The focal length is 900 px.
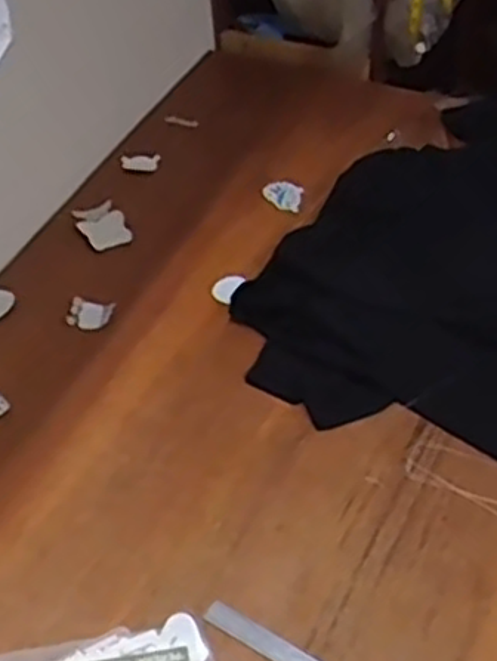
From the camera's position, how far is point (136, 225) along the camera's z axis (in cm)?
138.4

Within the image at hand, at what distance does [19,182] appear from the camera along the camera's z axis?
4.496ft

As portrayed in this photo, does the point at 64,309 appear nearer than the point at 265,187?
Yes

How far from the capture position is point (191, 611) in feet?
3.031

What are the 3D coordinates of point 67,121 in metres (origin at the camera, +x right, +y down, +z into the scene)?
(-0.279, -0.320, 1.468)

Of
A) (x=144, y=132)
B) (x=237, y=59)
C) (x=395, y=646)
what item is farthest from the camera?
(x=237, y=59)

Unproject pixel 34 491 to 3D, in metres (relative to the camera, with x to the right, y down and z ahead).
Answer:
(-0.246, 0.187, 1.042)

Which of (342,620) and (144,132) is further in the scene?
(144,132)

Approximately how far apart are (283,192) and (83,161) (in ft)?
1.060

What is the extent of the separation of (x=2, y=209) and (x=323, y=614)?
2.497 ft

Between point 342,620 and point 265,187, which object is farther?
point 265,187

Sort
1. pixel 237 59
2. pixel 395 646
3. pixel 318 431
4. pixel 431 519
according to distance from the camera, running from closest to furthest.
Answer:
pixel 395 646
pixel 431 519
pixel 318 431
pixel 237 59

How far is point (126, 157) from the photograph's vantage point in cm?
152.5

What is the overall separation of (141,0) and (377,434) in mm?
887

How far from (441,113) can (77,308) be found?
0.758m

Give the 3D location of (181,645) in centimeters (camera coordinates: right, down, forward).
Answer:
(-6.9, 31.8, 88.5)

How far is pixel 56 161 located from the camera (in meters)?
1.448

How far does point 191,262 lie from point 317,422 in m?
0.335

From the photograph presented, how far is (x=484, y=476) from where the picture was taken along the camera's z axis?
3.411 ft

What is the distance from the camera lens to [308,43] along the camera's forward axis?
1741mm

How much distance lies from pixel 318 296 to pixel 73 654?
0.574 m

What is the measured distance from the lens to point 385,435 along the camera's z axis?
1078mm

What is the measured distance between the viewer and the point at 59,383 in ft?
3.811
